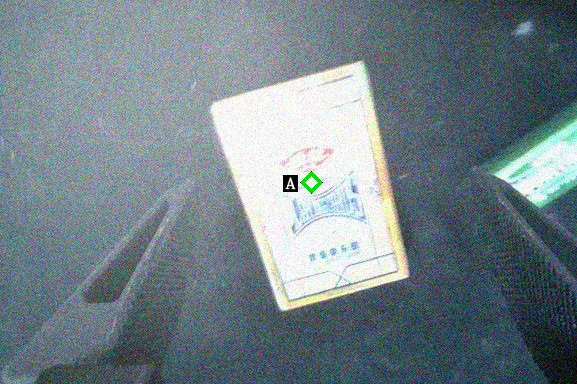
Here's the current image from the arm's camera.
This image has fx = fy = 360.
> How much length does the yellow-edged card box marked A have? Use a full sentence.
At its longest, the yellow-edged card box marked A measures roughly 0.095 m.
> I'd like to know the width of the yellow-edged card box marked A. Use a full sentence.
The width of the yellow-edged card box marked A is 0.062 m.
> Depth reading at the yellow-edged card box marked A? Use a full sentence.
The distance between the camera and the yellow-edged card box marked A comes out to 0.149 m.
